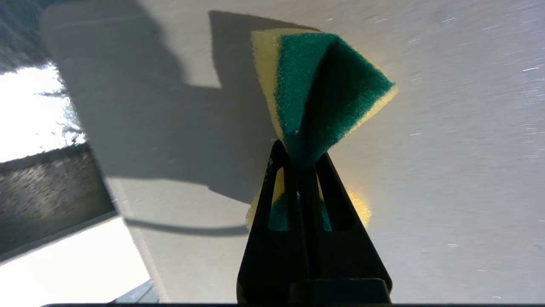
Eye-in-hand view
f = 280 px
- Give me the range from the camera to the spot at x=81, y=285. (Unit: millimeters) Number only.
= 281
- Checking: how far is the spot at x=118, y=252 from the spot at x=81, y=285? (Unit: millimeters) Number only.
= 44
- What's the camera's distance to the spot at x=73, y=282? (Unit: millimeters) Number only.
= 276
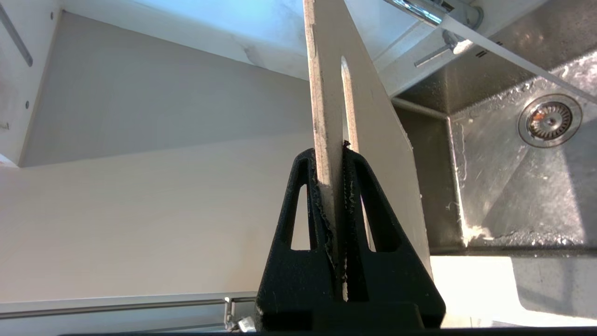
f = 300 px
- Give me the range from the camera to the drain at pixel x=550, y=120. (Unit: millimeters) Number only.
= 632
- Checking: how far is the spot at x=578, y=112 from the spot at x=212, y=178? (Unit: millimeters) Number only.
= 775
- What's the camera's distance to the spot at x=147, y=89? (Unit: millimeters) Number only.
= 674
